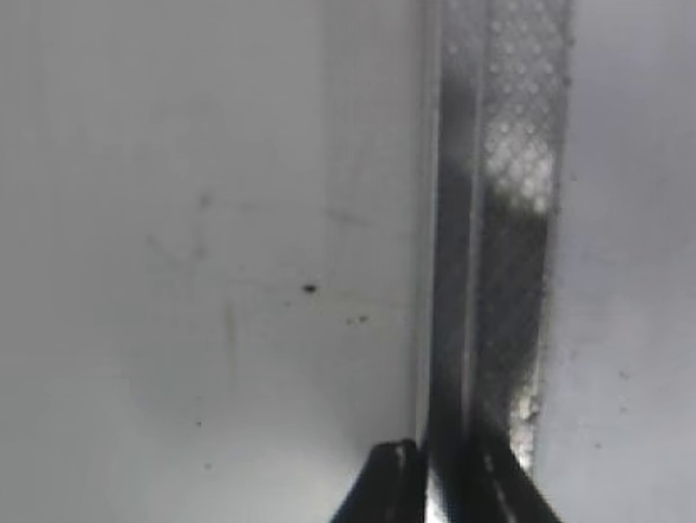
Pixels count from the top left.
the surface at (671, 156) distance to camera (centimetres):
10.0
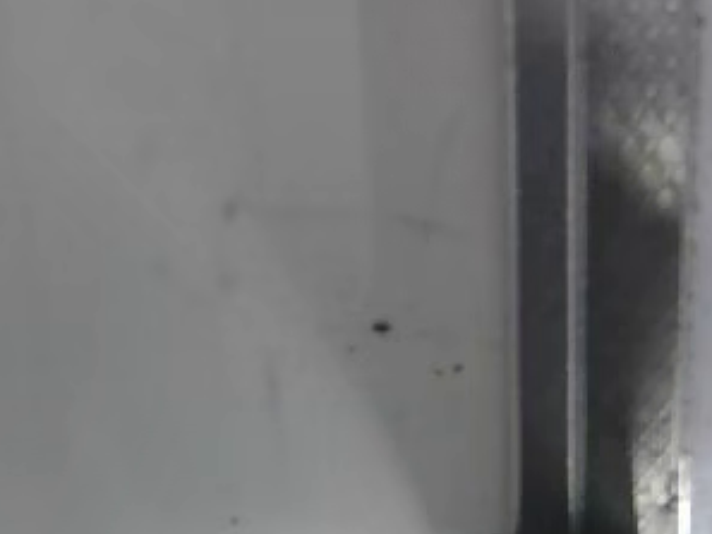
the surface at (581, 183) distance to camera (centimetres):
10.6
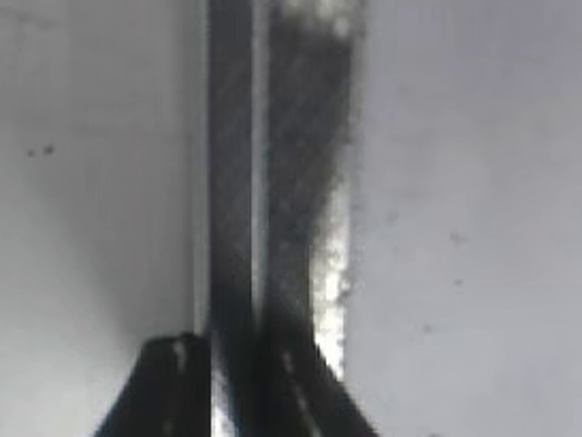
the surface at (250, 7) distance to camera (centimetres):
9.8
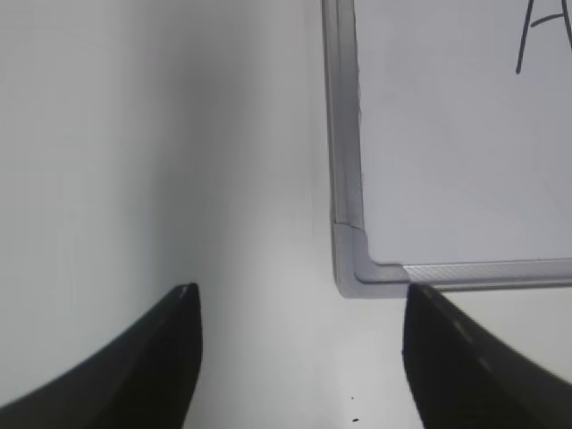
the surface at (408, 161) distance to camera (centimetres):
28.2
